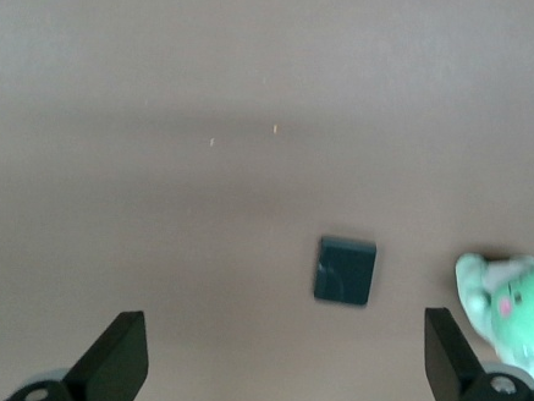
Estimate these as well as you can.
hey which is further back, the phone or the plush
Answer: The phone is deeper.
